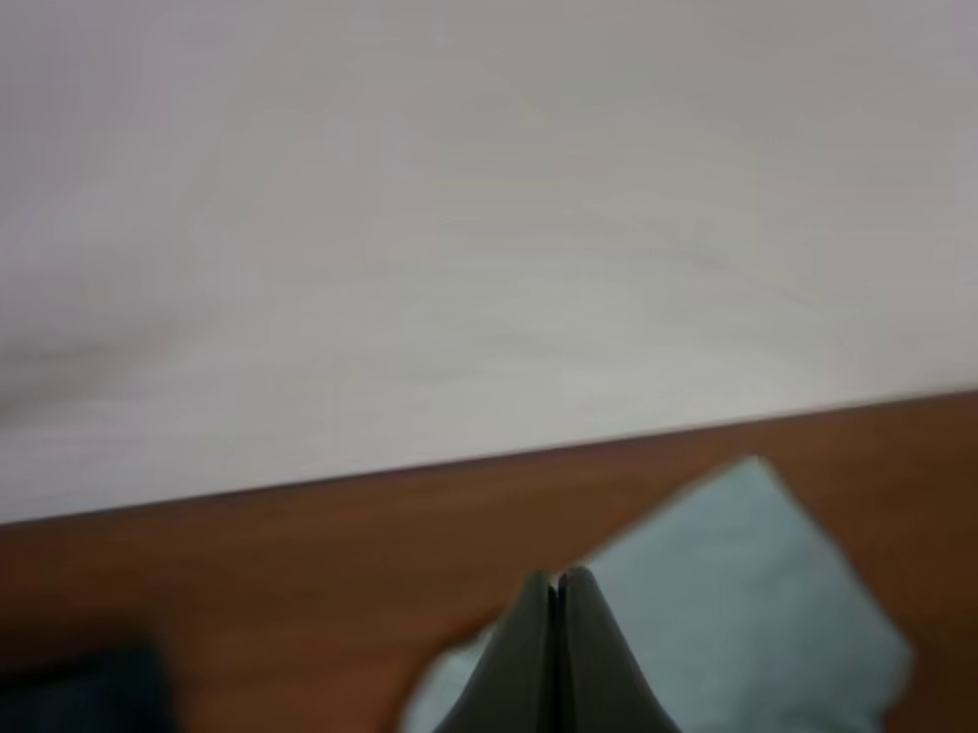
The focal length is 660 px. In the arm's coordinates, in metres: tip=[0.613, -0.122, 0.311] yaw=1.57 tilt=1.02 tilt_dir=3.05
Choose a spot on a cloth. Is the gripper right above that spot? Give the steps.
Cloth: at (773, 652)
Spot straight below the gripper: (476, 731)
Offset right in the image ~ 0.179 m
Offset up in the image ~ 0.045 m
Image right, in the arm's axes = (cos(yaw), sin(yaw)) = (cos(1.57), sin(1.57)) = (0.001, 1.000)
Image up, in the arm's axes = (-sin(yaw), cos(yaw)) = (-1.000, 0.001)
Move = offset right * image right + offset up * image up = 0.179 * (0.001, 1.000) + 0.045 * (-1.000, 0.001) = (-0.045, 0.179) m
Goal = tip + move = (0.613, -0.122) + (-0.045, 0.179) = (0.568, 0.057) m
Length of the move = sqrt((-0.045)**2 + 0.179**2) = 0.185 m
Lined up (within 0.02 m)? 0.185 >= 0.02, so no
